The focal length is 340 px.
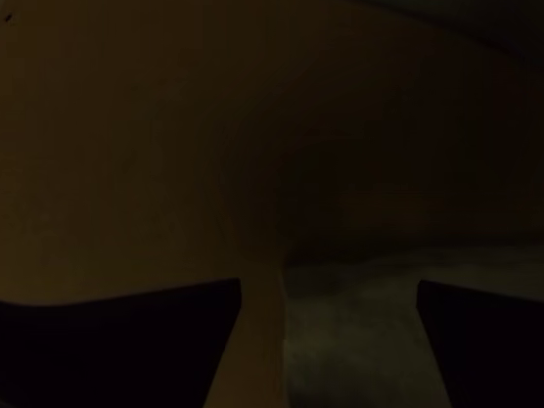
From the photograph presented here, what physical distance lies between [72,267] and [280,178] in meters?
0.111

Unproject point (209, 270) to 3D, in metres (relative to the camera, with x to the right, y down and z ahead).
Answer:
(-0.027, 0.028, 0.143)

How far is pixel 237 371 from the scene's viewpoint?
136mm

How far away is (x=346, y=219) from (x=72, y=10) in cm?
21.5

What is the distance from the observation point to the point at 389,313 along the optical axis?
13.7 cm

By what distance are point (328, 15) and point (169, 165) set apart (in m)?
0.114

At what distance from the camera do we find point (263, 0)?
164 mm

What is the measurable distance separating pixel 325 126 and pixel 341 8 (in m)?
0.075

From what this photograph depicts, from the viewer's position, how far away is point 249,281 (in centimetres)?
14.2

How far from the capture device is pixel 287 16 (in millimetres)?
162

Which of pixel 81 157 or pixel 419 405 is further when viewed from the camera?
pixel 81 157

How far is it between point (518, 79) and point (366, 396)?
0.659 ft

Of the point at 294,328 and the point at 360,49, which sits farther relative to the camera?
the point at 360,49

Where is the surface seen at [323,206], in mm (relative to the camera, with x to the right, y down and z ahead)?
(22, 1, 147)

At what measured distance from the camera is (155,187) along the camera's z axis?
0.488 ft

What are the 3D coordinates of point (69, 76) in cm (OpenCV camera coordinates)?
(-11.9, -7.0, 15.8)

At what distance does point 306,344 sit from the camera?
135 millimetres

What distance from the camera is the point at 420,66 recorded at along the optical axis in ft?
0.517

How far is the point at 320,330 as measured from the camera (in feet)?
0.446

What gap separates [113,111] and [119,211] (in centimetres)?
5.1
